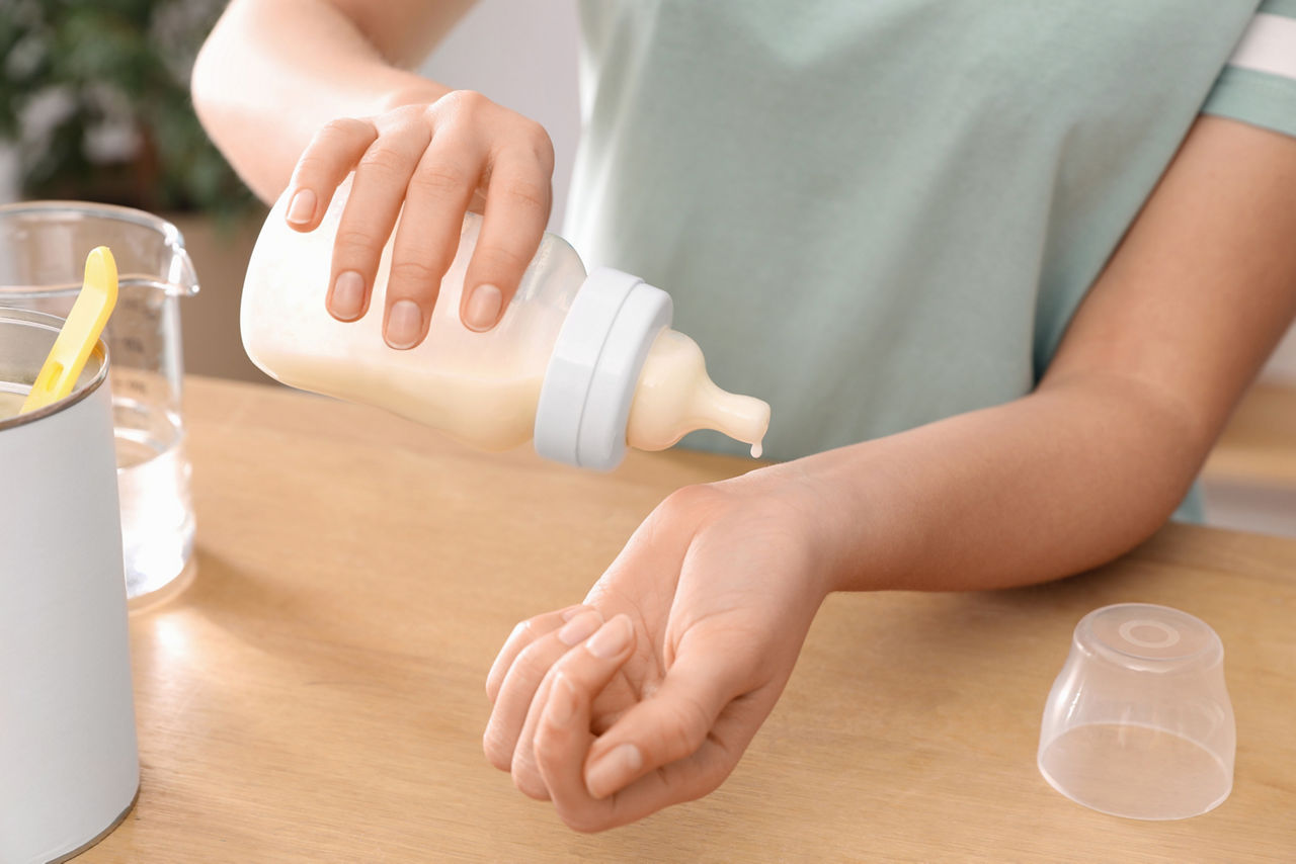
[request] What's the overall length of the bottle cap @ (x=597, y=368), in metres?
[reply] Around 0.057 metres long.
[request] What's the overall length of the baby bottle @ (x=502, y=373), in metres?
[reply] Around 0.161 metres long.
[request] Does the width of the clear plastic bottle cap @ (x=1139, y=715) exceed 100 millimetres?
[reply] No.
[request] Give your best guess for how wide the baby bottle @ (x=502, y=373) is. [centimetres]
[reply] Just about 6.8 centimetres.
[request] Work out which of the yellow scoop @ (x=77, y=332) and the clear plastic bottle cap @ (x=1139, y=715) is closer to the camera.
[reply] It looks like the yellow scoop is nearer.
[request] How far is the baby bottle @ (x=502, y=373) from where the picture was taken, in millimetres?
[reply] It's 559 millimetres away.
